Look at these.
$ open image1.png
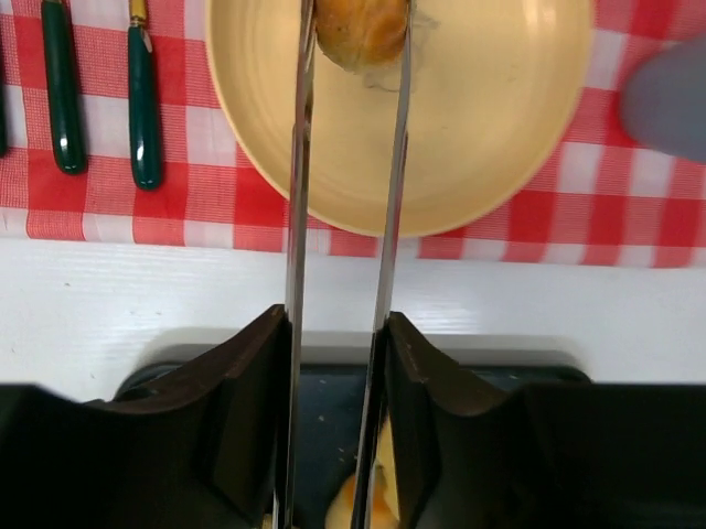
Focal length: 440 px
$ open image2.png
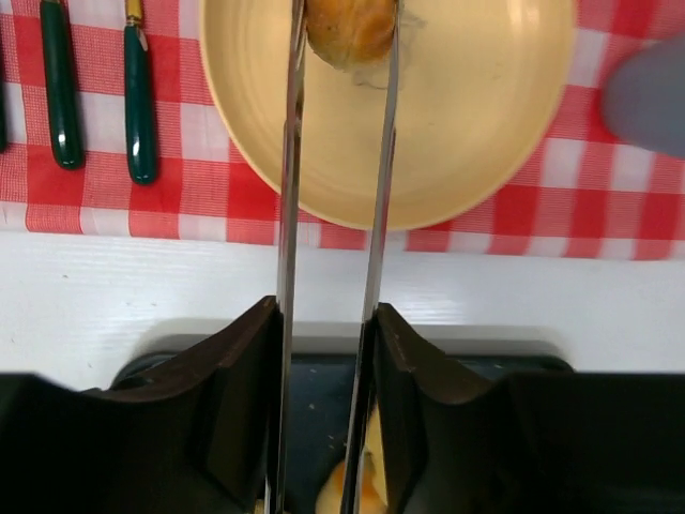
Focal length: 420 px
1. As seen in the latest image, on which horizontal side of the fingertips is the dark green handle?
left
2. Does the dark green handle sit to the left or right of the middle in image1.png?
left
